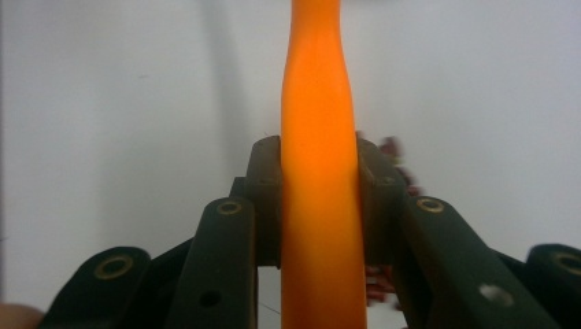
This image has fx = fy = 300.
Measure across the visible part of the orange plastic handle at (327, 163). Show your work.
Physical size ≈ 2.1 cm
Endpoints: (281, 165), (357, 163)
Apparent size = √((357 − 281)² + (165 − 163)²) = 76 px
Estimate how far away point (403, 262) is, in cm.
7.2
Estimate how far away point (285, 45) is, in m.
0.211
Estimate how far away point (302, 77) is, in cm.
8.1
